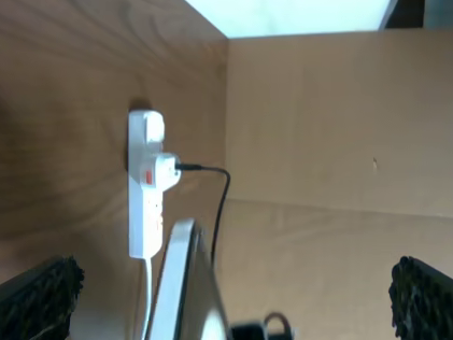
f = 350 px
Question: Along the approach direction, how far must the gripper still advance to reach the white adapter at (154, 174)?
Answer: 0.324 m

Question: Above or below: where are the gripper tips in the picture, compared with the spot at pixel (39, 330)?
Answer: above

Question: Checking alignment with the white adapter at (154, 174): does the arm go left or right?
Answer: left

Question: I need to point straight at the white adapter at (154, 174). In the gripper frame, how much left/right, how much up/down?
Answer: 0.107 m to the left; 0.153 m down

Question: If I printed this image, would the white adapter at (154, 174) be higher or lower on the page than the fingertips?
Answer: higher

